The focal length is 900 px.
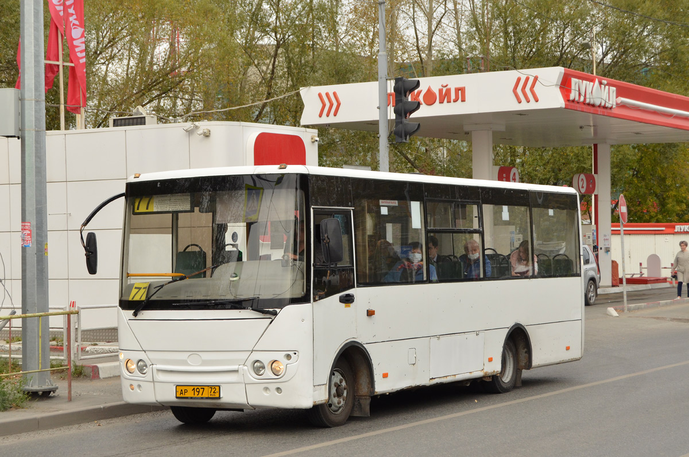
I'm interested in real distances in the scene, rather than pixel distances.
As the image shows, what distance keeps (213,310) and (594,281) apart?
2107 cm

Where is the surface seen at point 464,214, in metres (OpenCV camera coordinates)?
(1.48, -0.18, 11.09)

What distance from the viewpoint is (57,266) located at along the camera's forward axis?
17.3 metres

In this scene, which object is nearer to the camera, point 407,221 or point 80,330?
point 407,221

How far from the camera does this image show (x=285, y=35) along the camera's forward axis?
36.1 meters

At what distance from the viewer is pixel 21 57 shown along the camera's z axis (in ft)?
35.4

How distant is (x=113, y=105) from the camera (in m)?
29.6

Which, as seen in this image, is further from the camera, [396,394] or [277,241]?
[396,394]

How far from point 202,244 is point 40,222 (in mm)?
3150

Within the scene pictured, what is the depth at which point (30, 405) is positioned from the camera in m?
10.3

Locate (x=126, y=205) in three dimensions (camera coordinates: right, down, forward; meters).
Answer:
(-2.28, -0.24, 9.38)

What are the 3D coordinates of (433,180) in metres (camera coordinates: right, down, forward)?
(1.06, -0.57, 10.66)

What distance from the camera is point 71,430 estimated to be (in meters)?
9.52

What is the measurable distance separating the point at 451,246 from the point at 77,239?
29.2 ft

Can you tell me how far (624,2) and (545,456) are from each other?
34857mm

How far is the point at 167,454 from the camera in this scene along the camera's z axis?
796 centimetres

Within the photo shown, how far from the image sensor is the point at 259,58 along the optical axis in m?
36.6

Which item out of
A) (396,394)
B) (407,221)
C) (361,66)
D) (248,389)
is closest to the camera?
(248,389)

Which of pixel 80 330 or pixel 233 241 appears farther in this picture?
pixel 80 330

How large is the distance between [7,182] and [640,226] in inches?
1331

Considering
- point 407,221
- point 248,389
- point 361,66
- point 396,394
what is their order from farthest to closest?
point 361,66, point 396,394, point 407,221, point 248,389

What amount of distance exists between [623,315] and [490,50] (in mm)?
19446

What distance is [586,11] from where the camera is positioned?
38.6m
